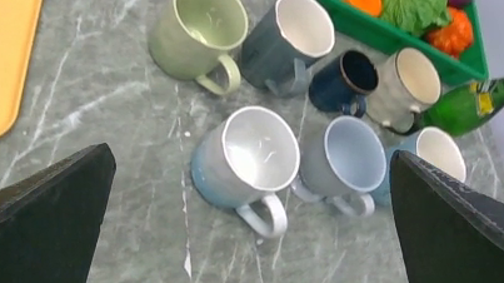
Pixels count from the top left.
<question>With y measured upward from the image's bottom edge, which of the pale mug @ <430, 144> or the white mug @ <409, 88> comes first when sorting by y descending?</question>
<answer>The white mug</answer>
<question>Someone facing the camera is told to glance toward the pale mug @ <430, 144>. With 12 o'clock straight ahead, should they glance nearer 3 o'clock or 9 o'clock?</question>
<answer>9 o'clock</answer>
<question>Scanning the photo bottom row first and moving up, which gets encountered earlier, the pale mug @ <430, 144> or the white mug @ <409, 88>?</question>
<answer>The pale mug</answer>
